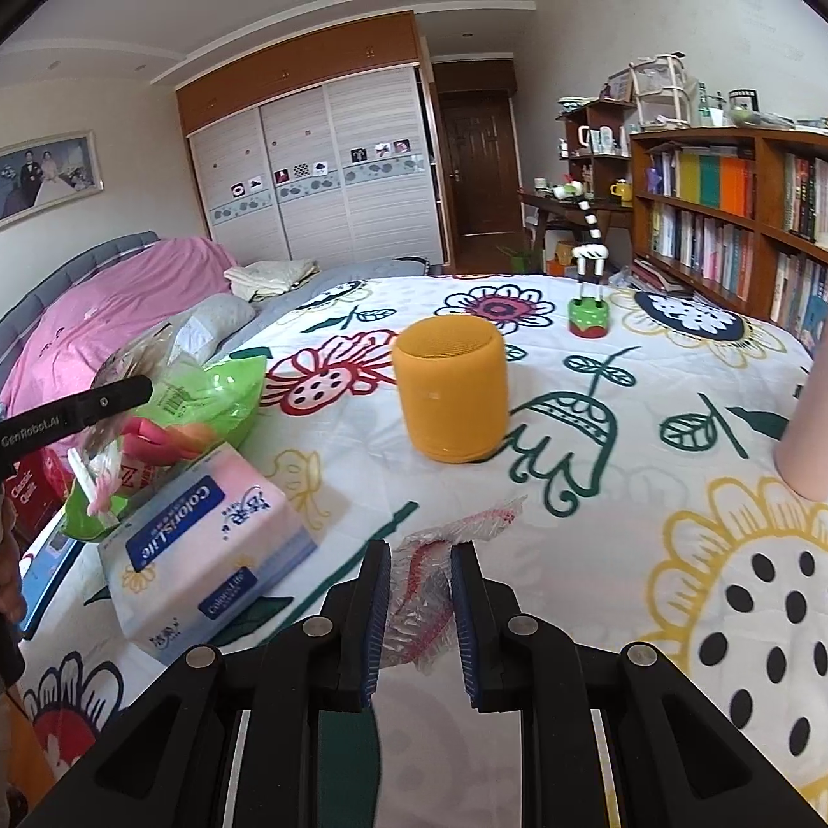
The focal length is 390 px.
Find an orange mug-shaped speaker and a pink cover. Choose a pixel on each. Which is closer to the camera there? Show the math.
Orange mug-shaped speaker: pixel (447, 360), depth: about 21.0 cm
Pink cover: pixel (100, 314), depth: about 114.8 cm
Comparison: 21.0 < 114.8
Closer to the camera: orange mug-shaped speaker
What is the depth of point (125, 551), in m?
0.18
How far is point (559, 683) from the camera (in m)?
0.06
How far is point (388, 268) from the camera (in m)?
2.07
